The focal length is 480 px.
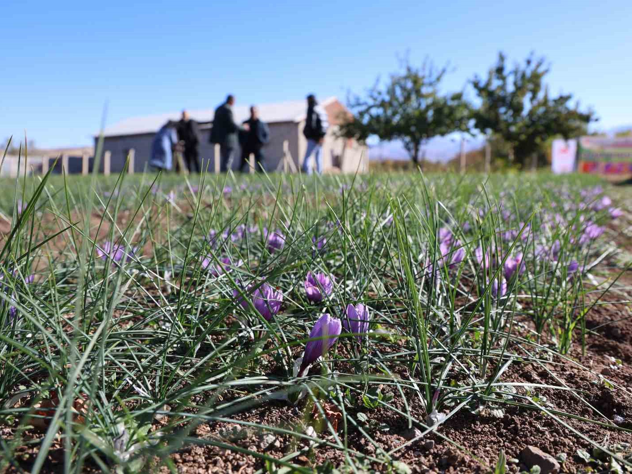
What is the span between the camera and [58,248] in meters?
1.41

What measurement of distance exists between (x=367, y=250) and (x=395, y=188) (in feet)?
4.40

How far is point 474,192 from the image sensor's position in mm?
2588

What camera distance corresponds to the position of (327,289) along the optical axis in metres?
1.01

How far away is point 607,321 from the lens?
1.41 m

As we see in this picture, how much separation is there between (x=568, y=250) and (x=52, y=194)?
143cm

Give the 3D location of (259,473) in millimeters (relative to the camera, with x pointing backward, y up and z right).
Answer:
(-691, -343, -83)

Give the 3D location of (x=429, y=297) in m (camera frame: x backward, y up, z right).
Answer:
(-0.89, -0.11, 0.21)

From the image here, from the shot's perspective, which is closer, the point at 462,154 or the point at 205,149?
the point at 462,154

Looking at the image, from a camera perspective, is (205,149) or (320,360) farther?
(205,149)

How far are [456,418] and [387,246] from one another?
0.33 metres

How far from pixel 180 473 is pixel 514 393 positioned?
0.57 meters

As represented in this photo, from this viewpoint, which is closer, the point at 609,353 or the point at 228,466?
the point at 228,466

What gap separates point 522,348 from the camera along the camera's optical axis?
1.00 m

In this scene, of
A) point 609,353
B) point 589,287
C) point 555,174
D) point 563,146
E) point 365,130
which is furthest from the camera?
point 563,146

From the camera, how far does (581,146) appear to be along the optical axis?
19433 millimetres

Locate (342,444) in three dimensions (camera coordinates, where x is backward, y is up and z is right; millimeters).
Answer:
(-761, -329, 42)

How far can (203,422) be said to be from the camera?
75 cm

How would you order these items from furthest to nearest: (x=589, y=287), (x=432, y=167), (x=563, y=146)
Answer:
(x=563, y=146) → (x=432, y=167) → (x=589, y=287)

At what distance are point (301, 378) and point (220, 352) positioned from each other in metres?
0.20

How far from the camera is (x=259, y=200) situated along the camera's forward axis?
5.67ft

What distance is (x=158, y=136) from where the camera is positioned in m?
8.88

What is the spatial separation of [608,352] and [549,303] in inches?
9.3
